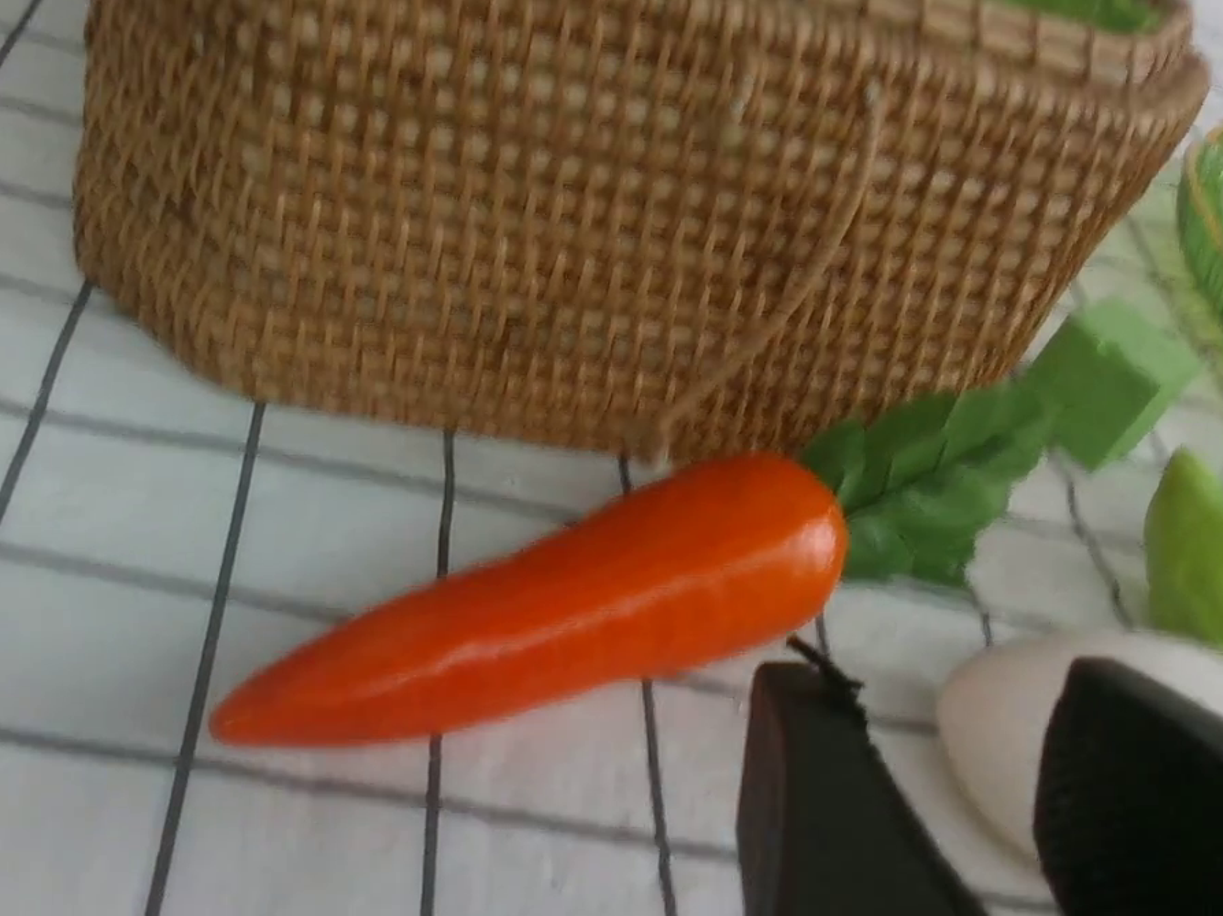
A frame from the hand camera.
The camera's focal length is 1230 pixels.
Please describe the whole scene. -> A shiny orange carrot with green leaves lies on a white surface marked with dark grid lines, in front of a brown woven basket. Several green items and a smooth white rounded object are partly in view on the right. Two dark gripper fingers reach in from the bottom right.
How wide is the carrot near (566, 601), so I know how far to open the claw? In inches, please. Answer in a sentence. -> The carrot near (566, 601) is roughly 1.3 inches across.
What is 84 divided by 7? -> It is 12
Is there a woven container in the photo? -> Yes, there is a woven container in view.
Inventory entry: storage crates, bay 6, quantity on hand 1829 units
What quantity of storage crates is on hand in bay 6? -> There are 1829 units of storage crates on hand in bay 6.
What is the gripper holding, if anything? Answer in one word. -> Nothing
